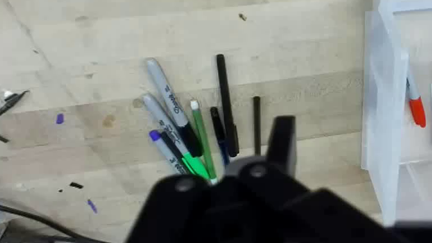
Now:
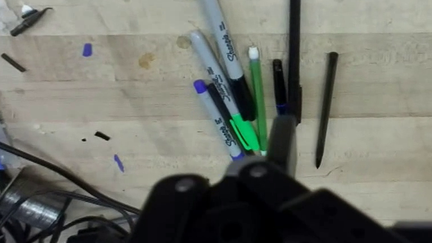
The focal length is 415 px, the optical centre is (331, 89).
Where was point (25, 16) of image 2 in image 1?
[7, 99]
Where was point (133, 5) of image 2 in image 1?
[95, 81]
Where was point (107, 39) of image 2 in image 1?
[75, 108]
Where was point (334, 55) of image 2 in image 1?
[257, 98]
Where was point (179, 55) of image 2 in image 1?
[135, 113]
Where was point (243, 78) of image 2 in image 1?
[189, 124]
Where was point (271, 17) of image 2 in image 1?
[204, 77]
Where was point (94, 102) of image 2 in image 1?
[68, 159]
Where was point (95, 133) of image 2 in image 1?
[70, 184]
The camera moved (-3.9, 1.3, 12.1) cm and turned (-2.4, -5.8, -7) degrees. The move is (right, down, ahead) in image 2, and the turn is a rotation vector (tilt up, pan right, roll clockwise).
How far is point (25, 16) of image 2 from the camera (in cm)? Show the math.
Match in image 1: (7, 99)
Lens distortion: small
Without the rotation = (7, 99) rotated by (2.4, 5.8, 7) degrees = (71, 47)
Disparity in x = 71 - 25 = 46 px
Pixels from centre = 71 - 331 = -260 px
Depth = (focal length * move right - pixels from centre * move ahead) / disparity = (415 * (-3.9) - (-260) * 12.1) / 46 = (-1618.5 - (-3146)) / 46 = 1527.5 / 46 = 33.2 cm
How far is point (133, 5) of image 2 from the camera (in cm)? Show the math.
Match in image 1: (95, 81)
Lens distortion: small
Without the rotation = (95, 81) rotated by (2.4, 5.8, 7) degrees = (151, 40)
Disparity in y = 40 - 5 = 35 px
Pixels from centre = 40 - 89 = -49 px
Depth = (focal length * move down - pixels from centre * move ahead) / disparity = (415 * 1.3 - (-49) * 12.1) / 35 = (539.5 - (-592.9)) / 35 = 1132.4 / 35 = 32.4 cm
